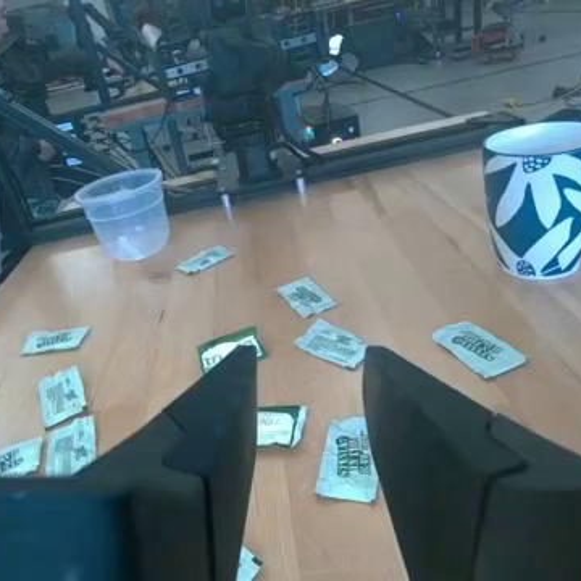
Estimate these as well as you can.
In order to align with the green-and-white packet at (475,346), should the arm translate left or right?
right
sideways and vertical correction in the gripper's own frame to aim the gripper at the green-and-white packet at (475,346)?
right 13.6 cm, down 11.0 cm
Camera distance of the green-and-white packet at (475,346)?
36.4 cm
